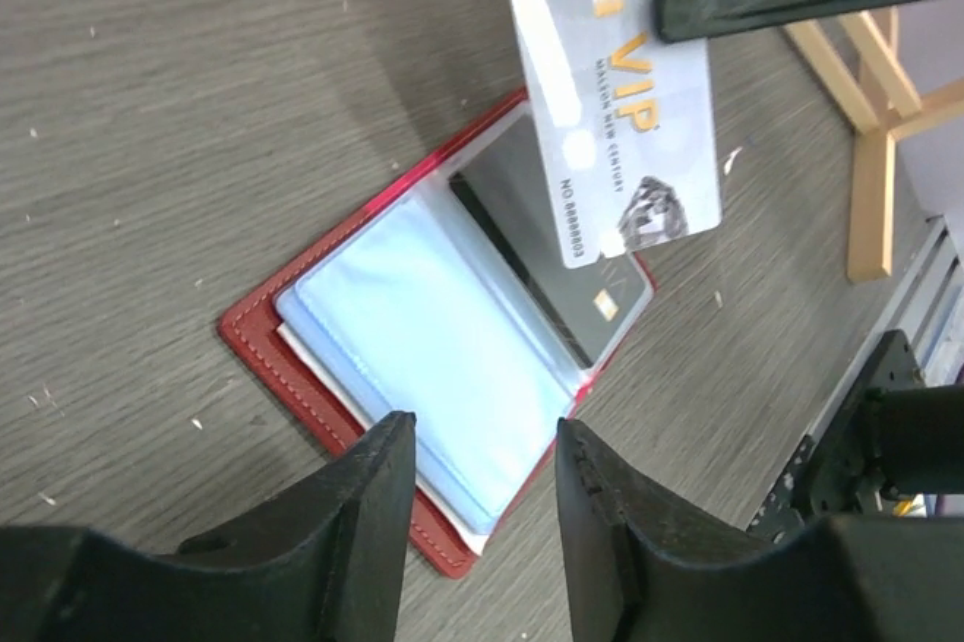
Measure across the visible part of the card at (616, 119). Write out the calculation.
Real size ≈ 5.3 cm
Endpoints: (538, 135), (710, 102)
Apparent size = √((710 − 538)² + (135 − 102)²) = 175 px
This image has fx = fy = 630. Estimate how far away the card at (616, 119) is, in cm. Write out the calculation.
Depth = focal length × real size ÷ apparent size = 630 × 5.3 ÷ 175 = 19.1 cm
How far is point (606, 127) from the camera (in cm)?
18.7
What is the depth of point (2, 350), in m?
0.14
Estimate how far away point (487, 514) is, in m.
0.20
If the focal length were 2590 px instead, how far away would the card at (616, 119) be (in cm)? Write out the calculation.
Depth = focal length × real size ÷ apparent size = 2590 × 5.3 ÷ 175 = 78.4 cm
